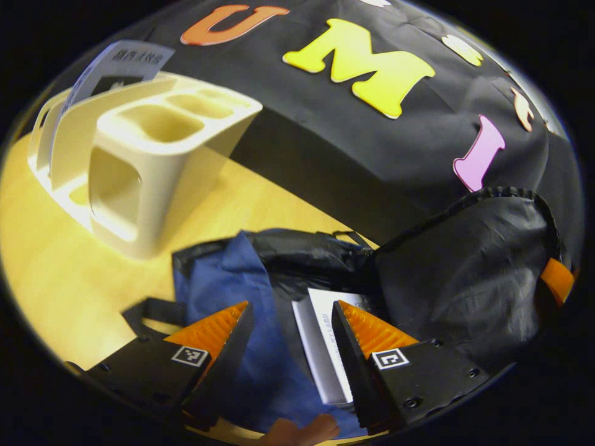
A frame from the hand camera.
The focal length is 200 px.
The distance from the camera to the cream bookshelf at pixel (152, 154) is 93 millimeters.
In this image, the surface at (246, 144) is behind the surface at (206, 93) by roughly 228 millimeters.
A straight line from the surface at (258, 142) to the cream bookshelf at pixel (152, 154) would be 377 millimeters long.
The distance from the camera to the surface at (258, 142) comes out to 431 millimeters.
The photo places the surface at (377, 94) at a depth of 361 millimeters.
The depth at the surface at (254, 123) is 403 millimeters.
